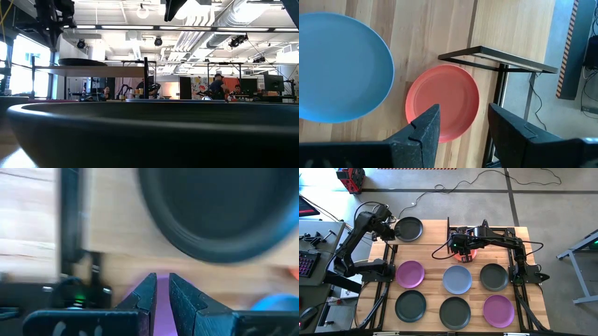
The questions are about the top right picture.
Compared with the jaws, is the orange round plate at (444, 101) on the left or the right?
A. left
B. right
A. left
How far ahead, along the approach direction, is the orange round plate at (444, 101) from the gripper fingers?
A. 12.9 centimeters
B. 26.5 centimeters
B. 26.5 centimeters
